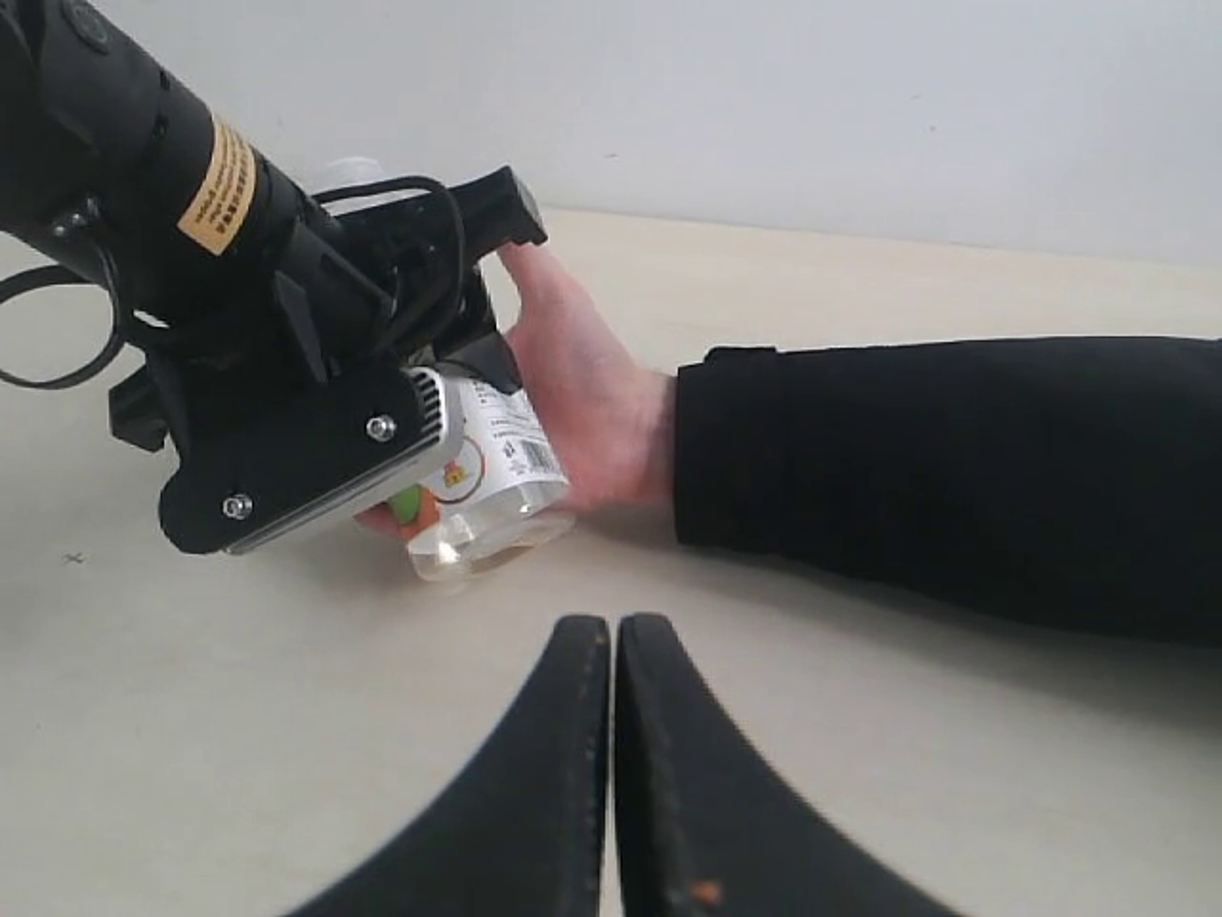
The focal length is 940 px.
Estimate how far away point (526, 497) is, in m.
0.323
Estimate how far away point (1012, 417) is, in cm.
35.3
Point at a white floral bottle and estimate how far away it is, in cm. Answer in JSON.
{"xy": [487, 480], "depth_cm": 31.6}
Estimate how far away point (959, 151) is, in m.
0.622
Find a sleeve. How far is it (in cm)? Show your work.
Position in the image: (955, 469)
Endpoints: (948, 342), (948, 602)
Apparent size = 602 - 342 = 260 px
Real size ≈ 10.4 cm
Distance from the camera = focal length * real size / apparent size = 940 * 10.4 / 260 = 37.6 cm
